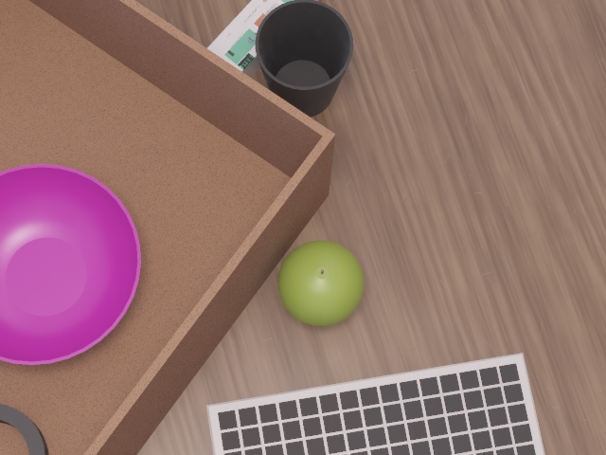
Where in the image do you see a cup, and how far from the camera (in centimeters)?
(304, 53), 135.9 centimeters

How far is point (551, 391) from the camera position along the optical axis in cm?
128.3

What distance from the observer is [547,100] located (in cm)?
136.7

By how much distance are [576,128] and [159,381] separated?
1.652 ft

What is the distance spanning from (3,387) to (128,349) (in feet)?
0.40

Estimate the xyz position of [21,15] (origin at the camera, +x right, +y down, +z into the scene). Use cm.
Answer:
(-28.6, -21.5, 138.1)

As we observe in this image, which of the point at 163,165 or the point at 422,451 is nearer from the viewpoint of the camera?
the point at 422,451

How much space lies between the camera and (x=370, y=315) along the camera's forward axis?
51.23 inches

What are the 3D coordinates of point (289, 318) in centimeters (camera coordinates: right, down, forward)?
(-1.3, 8.7, 129.9)

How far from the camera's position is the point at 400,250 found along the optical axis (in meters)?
1.32

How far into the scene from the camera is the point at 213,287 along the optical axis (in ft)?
3.71

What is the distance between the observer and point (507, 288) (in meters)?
1.31

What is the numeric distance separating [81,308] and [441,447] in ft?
1.19

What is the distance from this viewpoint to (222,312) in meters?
1.21

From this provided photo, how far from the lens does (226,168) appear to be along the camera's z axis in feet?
4.39

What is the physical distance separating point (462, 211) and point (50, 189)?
1.309 ft

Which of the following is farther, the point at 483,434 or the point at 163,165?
the point at 163,165
